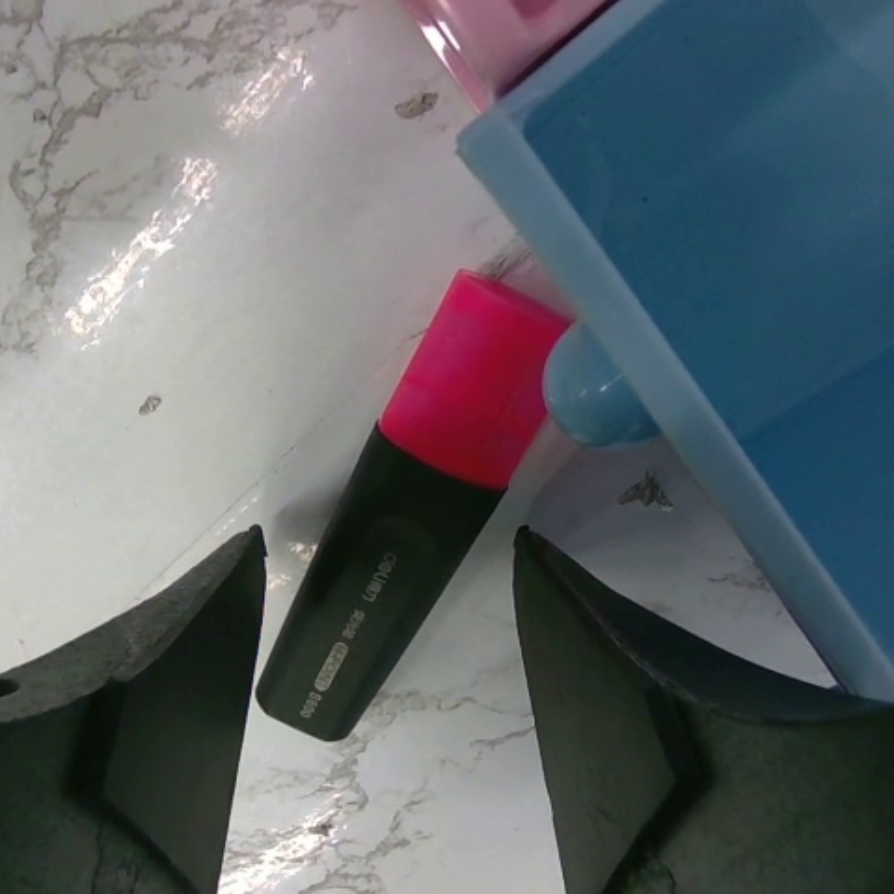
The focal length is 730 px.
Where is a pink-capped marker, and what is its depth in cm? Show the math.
Position in the image: (464, 414)
Opposite edges: (350, 480), (470, 544)
Span in pixels = sqrt((470 - 350)^2 + (544 - 480)^2) = 136 px
Physical span ≈ 2.6 cm
Distance = focal length * physical span / span in pixels = 730 * 2.6 / 136 = 14.0 cm
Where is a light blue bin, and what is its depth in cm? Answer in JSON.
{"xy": [749, 185], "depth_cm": 12.1}
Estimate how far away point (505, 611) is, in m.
0.16
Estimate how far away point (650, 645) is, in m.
0.09
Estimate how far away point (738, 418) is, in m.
0.13
